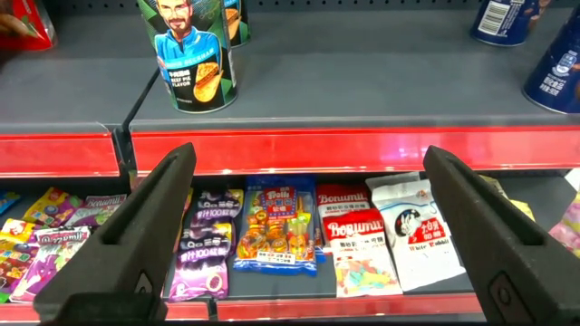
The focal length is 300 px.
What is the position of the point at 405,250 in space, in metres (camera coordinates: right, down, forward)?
(0.235, 0.165, 0.595)

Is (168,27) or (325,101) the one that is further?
(325,101)

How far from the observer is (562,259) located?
0.073m

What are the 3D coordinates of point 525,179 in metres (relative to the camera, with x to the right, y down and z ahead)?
(0.612, 0.030, 0.763)

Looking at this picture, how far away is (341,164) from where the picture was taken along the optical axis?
26.8cm

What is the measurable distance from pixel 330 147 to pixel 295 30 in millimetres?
239

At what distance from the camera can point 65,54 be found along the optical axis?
1.221 feet

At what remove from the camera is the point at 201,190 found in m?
0.709

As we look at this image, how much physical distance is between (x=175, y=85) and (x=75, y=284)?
22.0 centimetres

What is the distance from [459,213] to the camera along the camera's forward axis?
10.0cm

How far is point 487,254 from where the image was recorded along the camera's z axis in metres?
0.086

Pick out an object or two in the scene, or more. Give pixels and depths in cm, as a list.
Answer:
- shelf [363, 91]: 30.1 cm

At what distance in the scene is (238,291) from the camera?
0.567 metres

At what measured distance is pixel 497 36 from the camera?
37.2 centimetres

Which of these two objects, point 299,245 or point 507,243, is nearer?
point 507,243

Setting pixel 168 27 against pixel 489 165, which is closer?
pixel 168 27

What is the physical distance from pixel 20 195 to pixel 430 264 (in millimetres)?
963

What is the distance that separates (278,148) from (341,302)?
1.386 ft
